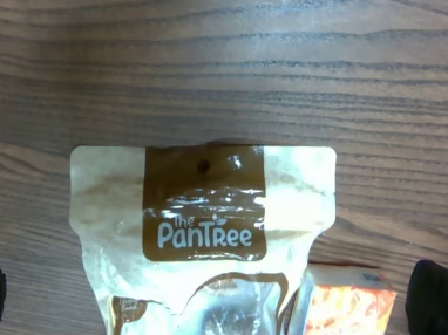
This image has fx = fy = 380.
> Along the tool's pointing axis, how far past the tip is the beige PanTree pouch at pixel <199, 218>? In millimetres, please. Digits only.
102
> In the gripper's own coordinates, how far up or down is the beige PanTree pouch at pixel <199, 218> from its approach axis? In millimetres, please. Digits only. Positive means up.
-57
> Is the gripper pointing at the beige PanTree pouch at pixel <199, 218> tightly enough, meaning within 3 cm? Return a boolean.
False
